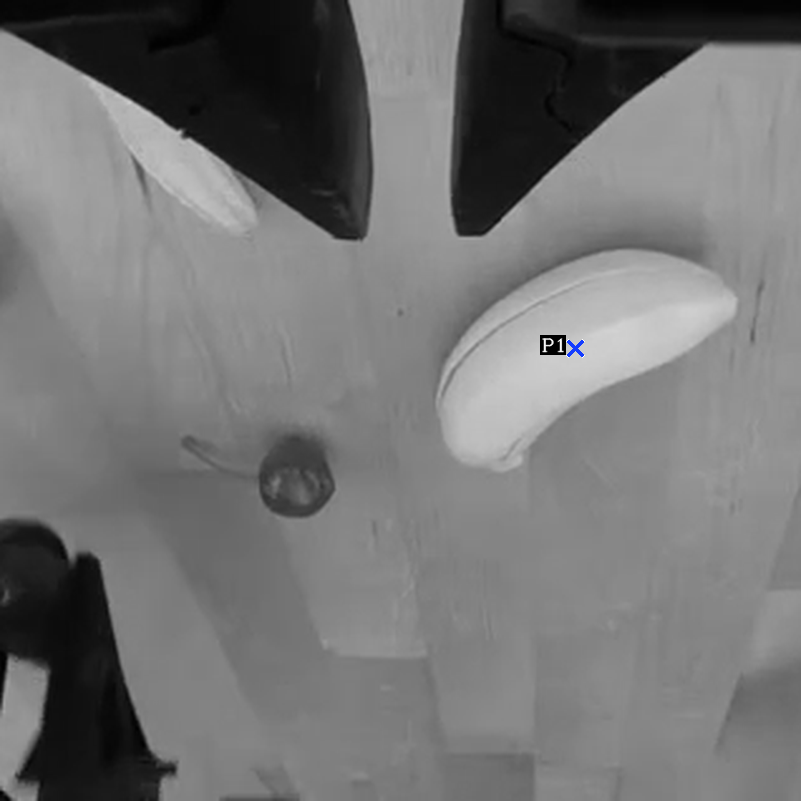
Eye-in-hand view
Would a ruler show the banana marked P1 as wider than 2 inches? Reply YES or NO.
NO.
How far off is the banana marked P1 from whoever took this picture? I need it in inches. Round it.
~8 inches.
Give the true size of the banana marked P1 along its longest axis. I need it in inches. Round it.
~3 inches.
